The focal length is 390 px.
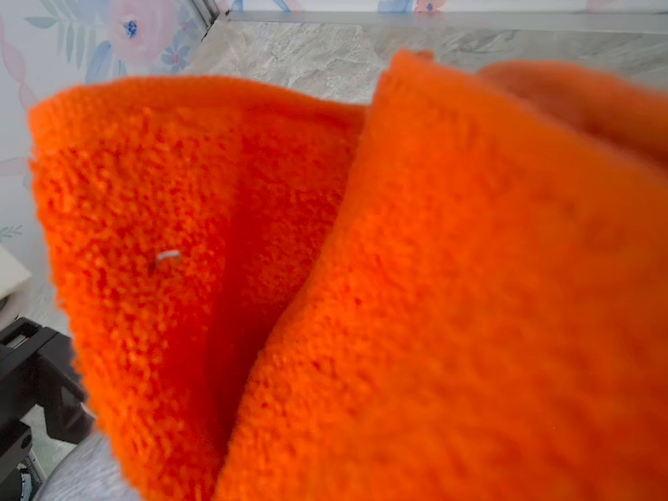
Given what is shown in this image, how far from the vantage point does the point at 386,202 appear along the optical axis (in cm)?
6.6

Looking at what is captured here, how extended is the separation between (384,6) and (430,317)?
2.083ft

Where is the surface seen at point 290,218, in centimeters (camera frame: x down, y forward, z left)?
(-0.5, 7.2, 0.9)

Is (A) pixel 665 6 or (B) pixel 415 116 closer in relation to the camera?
(B) pixel 415 116

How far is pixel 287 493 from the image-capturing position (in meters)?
0.055

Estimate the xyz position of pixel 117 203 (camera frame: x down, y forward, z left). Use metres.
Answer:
(-0.007, 0.056, 0.034)

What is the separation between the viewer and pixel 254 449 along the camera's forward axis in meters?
0.059

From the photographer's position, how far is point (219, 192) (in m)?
0.064

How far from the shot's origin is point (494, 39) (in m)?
0.512

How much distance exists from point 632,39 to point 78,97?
534mm

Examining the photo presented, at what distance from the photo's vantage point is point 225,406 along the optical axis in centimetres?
6.6

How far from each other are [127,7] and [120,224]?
30.59 inches

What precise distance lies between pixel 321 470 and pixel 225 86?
0.062m

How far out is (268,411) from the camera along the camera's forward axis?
6.1 cm

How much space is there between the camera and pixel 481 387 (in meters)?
0.056

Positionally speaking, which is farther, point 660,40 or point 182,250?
point 660,40

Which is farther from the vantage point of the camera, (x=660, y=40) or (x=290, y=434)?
(x=660, y=40)
